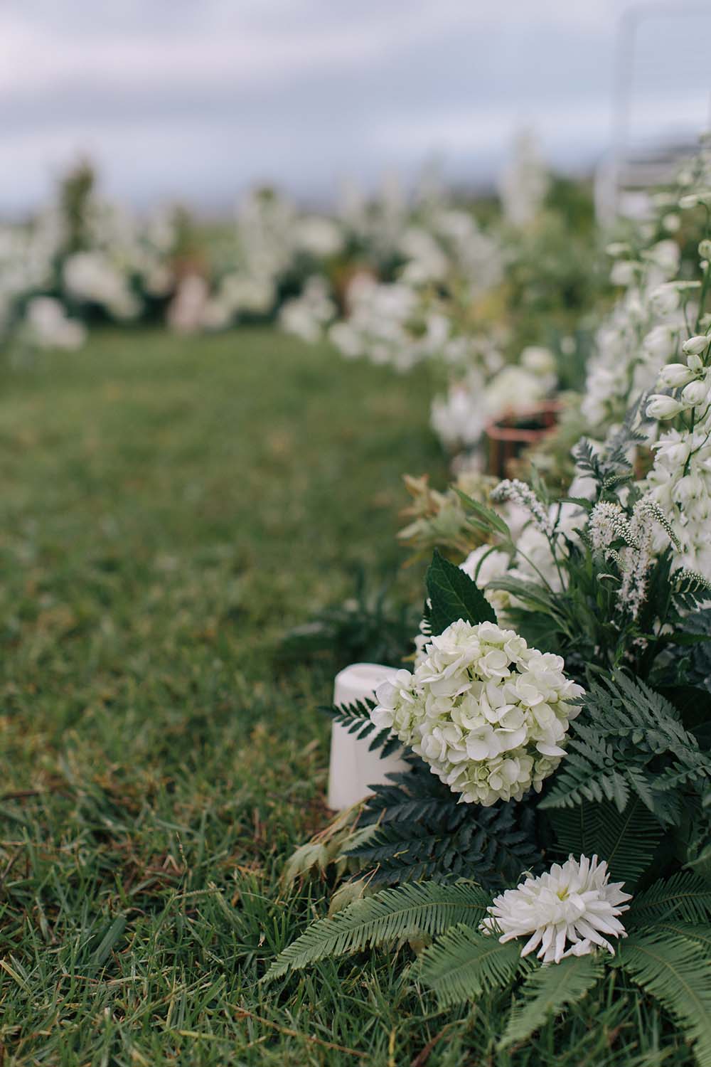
What's the 3D distance the serrated green leaf at (454, 597) to the white flower cluster at (482, 710)?

0.13 m

distance the point at (45, 806) and the point at (536, 685)

0.59 m

depth of the white flower cluster at (482, 710)

1.14 m

Which is further into the scene, the point at (30, 683) or the point at (536, 685)?

the point at (30, 683)

Looking at this photo, what's the depth of the point at (110, 760)?

1.55 m

